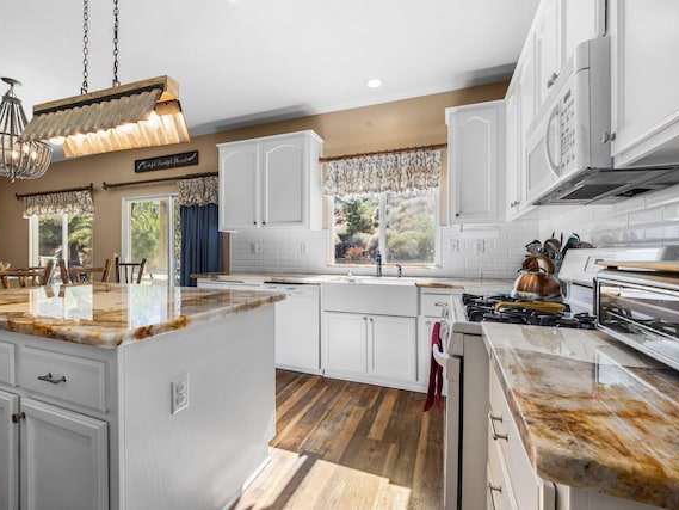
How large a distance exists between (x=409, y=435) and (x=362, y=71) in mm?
2751

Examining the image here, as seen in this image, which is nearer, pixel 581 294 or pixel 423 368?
pixel 581 294

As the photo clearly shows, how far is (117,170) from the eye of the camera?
15.8ft

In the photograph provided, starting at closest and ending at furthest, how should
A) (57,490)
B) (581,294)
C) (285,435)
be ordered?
(57,490), (581,294), (285,435)

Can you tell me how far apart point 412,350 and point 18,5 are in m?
3.44

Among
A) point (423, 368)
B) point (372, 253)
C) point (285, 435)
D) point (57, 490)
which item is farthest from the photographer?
point (372, 253)

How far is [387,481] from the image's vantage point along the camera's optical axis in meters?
1.67

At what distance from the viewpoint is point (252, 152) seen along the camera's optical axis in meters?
3.54

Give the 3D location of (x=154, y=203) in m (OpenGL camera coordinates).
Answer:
(-2.58, 0.71, -4.68)

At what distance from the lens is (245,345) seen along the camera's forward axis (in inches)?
60.8

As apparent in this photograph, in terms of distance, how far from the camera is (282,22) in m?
2.25

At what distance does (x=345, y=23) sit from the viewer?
2.28 meters

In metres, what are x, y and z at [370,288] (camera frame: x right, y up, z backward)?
(0.25, -0.27, -2.79)

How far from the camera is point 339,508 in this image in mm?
1505

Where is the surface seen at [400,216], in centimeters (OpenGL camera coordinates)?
(60, 38, -345)

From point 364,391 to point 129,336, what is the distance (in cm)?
215

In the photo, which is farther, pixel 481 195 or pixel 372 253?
pixel 372 253

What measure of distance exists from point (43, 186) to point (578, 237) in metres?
7.13

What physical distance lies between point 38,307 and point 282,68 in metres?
2.43

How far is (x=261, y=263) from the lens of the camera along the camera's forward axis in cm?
397

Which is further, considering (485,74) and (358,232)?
(358,232)

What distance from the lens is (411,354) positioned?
8.79 feet

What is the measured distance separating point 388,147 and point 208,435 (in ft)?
9.55
